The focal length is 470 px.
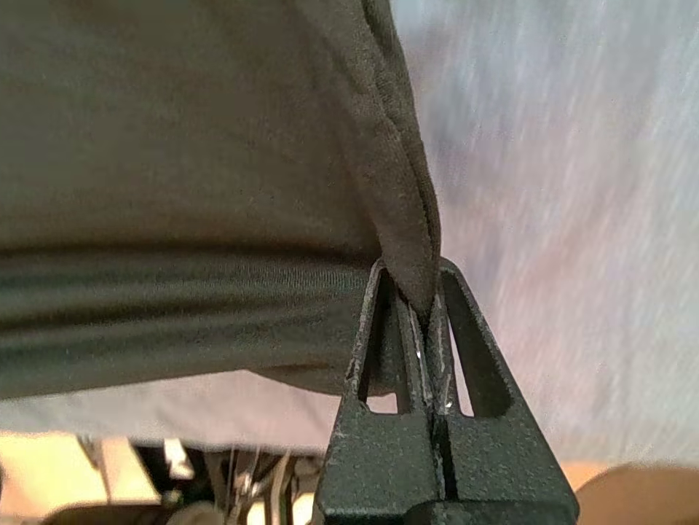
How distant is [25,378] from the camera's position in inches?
7.51

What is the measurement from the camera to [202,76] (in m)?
0.151

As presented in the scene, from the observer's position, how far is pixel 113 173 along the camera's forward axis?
16.0 centimetres

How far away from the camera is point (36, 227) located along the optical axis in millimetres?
173

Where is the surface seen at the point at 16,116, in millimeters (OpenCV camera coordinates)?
(-109, -48, 159)

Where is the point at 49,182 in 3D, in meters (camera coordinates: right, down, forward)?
(-0.102, -0.027, 0.165)

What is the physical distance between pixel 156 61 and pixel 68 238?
73 millimetres

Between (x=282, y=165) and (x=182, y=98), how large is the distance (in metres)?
0.037

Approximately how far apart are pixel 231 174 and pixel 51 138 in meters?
0.061

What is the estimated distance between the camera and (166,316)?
18.3cm

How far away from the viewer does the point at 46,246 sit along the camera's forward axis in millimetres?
178

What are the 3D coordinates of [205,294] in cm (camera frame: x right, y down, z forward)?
(-5.3, 1.2, 17.7)

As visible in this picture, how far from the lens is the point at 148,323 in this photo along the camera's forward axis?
18.3cm

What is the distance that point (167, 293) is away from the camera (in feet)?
0.584

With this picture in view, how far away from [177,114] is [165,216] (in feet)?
0.115

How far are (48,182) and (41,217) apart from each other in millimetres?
14

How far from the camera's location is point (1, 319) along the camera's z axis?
18.4 cm

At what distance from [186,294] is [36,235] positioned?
57 millimetres
